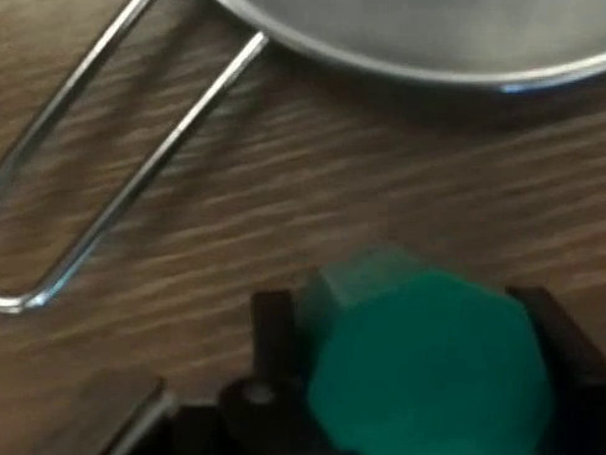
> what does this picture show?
A close-up of a wood-grain surface with a green faceted object near dark gripper parts and a round metal item with a wire handle.
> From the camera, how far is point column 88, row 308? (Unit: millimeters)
185
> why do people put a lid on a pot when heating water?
It keeps the heat in so the water boils sooner.
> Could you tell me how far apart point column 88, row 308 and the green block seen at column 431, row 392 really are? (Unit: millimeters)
80
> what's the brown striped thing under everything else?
a wood-grain surface
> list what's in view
green object, metal item with wire handle, wood-grain surface, dark gripper parts
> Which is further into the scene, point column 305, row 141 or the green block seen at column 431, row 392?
point column 305, row 141
